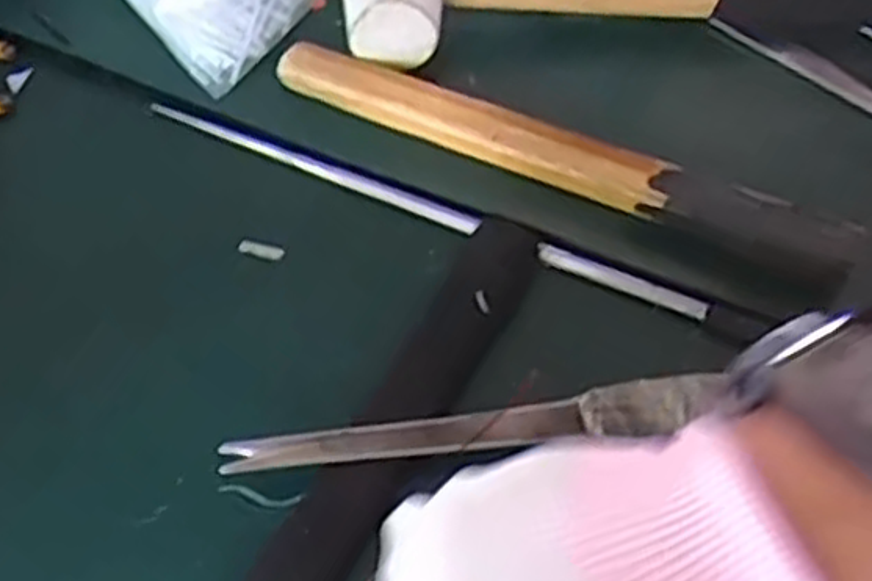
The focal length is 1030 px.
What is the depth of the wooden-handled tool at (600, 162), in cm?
44.2
